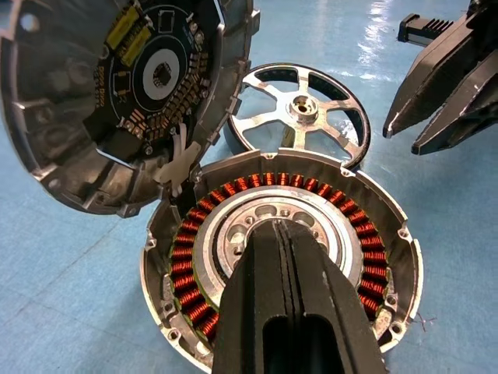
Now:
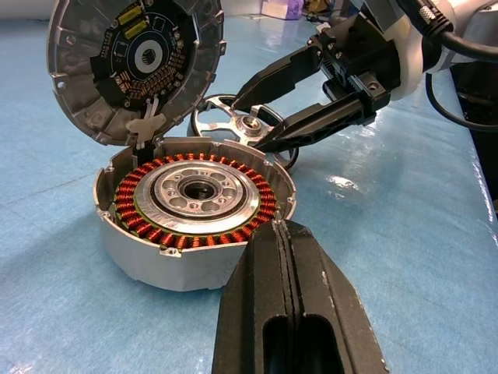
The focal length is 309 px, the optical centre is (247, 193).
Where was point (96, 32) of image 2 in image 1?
[79, 81]
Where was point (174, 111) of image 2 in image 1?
[207, 129]
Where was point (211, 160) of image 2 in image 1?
[269, 184]
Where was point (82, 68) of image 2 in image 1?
[75, 140]
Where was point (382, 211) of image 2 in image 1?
[483, 185]
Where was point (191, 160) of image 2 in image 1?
[244, 190]
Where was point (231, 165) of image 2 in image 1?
[297, 185]
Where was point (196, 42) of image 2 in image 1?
[220, 26]
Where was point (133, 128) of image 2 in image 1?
[164, 177]
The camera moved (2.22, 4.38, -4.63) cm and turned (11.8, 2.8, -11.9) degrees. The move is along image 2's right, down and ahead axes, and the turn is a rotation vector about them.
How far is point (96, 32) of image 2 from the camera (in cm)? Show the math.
Same point in image 1: (79, 81)
Lens distortion: small
With the camera's turn undone = (79, 81) rotated by (-11.8, -2.8, 11.9) degrees = (90, 115)
Shift in y = 115 - 32 = 83 px
Pixels from centre = 115 - 193 = -78 px
Depth = (focal length * move down - pixels from centre * move ahead) / shift = (309 * 4.38 - (-78) * (-4.63)) / 83 = (1353.42 - 361.14) / 83 = 992.28 / 83 = 12.0 cm
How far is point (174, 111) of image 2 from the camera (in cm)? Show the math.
Same point in image 1: (207, 129)
Lens distortion: small
With the camera's turn undone = (207, 129) rotated by (-11.8, -2.8, 11.9) degrees = (200, 185)
Shift in y = 185 - 111 = 74 px
Pixels from centre = 185 - 193 = -8 px
Depth = (focal length * move down - pixels from centre * move ahead) / shift = (309 * 4.38 - (-8) * (-4.63)) / 74 = (1353.42 - 37.04) / 74 = 1316.38 / 74 = 17.8 cm
